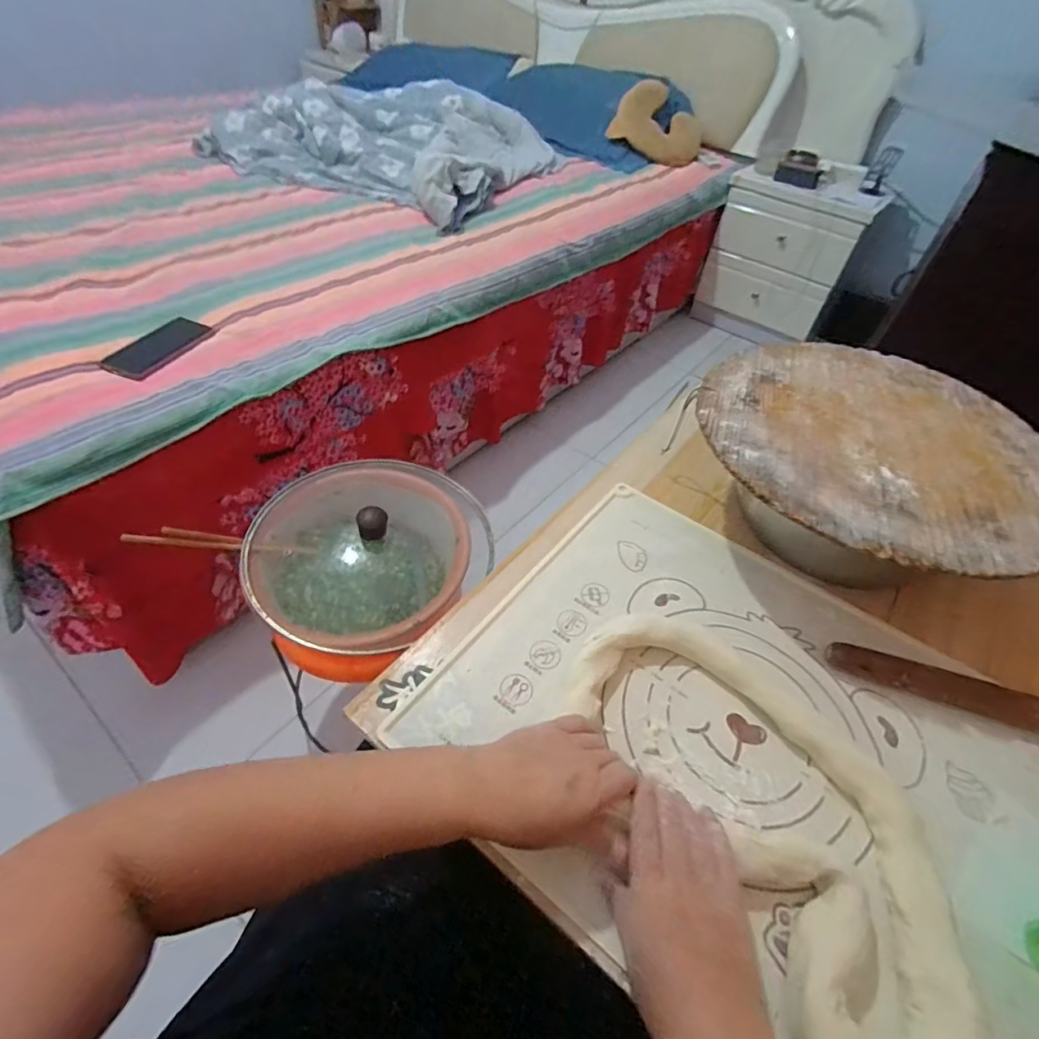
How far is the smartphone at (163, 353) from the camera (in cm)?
84.4
